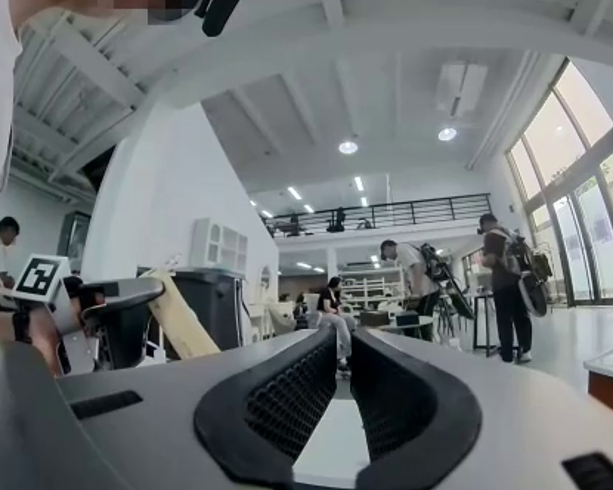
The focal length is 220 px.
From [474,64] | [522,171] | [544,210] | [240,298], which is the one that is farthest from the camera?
[522,171]

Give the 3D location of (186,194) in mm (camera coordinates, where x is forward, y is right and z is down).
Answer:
(2798, -1595, -637)

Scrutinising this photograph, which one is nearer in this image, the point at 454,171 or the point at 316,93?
the point at 316,93

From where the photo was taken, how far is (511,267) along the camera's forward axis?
1550mm

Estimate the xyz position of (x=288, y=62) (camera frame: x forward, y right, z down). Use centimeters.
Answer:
(121.9, -16.2, -120.5)

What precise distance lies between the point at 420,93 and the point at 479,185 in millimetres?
3372

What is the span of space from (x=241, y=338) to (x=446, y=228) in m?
5.93

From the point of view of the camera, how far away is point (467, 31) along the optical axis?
78.2 centimetres

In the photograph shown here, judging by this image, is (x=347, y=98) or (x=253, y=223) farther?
(x=347, y=98)

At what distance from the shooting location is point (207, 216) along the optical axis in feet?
10.42

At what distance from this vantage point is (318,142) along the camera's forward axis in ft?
22.55

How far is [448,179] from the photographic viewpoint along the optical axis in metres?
5.85

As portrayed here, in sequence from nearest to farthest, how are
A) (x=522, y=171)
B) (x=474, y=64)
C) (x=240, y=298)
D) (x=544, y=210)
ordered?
(x=240, y=298), (x=474, y=64), (x=544, y=210), (x=522, y=171)

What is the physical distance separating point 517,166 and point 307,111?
601.6 centimetres

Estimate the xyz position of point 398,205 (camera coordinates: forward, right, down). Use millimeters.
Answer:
(6332, 2781, -1174)

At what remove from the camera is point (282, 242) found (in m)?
6.91

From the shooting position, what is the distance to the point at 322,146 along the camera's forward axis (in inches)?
269.42

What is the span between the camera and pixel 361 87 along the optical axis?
463.1cm

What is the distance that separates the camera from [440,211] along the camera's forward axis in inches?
226.92

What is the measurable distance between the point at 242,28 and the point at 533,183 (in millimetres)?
6265

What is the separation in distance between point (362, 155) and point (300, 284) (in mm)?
4531

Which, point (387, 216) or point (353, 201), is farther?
point (353, 201)

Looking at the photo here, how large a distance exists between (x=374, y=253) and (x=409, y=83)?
486.3cm
